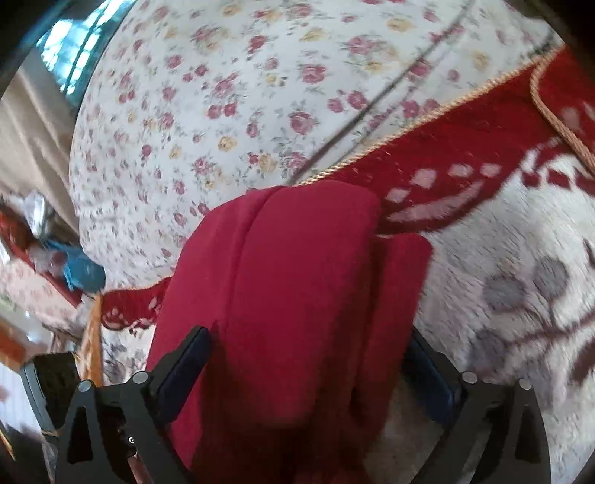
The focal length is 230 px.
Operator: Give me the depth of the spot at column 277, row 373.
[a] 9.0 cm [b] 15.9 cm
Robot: a
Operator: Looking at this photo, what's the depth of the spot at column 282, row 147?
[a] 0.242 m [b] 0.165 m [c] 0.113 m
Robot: a
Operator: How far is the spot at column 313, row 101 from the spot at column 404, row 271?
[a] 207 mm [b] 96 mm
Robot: a
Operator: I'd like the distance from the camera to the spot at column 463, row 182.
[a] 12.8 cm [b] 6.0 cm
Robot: a
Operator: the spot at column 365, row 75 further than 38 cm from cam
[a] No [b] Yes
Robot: a
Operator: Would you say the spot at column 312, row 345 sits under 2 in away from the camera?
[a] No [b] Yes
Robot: a
